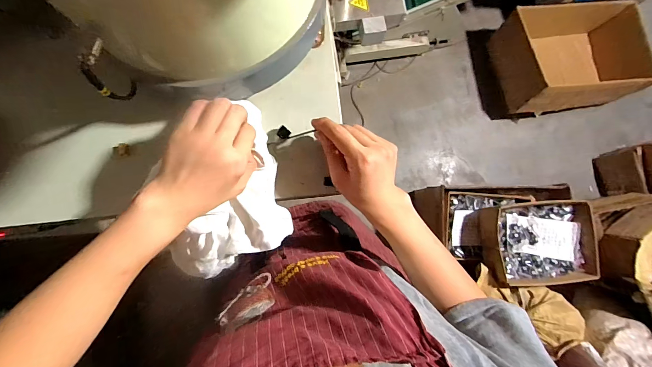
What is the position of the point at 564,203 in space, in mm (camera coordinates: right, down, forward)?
(788, 64, 1030)

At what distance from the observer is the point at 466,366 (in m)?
0.251

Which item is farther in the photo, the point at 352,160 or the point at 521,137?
the point at 521,137

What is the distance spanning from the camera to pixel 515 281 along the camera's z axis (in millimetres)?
1030

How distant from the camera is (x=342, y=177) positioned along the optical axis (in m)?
0.364

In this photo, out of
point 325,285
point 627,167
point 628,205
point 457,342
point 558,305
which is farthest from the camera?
point 627,167

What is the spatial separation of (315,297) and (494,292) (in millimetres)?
918

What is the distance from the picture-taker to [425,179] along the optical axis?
1.423 metres

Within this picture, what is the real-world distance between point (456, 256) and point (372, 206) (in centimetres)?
86.7

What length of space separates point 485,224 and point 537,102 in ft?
2.142

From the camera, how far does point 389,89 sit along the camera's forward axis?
1401 mm

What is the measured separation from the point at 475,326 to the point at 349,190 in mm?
219

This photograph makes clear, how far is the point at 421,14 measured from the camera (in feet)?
3.968

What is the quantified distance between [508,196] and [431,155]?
37.4 cm

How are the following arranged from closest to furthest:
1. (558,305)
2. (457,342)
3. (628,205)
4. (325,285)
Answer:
(457,342) < (325,285) < (558,305) < (628,205)

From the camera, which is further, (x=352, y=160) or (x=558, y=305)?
(x=558, y=305)

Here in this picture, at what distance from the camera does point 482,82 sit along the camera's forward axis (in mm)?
1501

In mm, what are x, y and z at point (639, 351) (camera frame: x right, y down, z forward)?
(958, 512, 951)

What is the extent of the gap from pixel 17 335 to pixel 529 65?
1.533 m

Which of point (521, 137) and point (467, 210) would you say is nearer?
point (467, 210)

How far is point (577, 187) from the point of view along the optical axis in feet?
4.838

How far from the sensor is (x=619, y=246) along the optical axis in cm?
102.6

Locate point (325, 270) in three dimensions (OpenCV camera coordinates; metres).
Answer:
(-0.001, 0.098, 0.351)
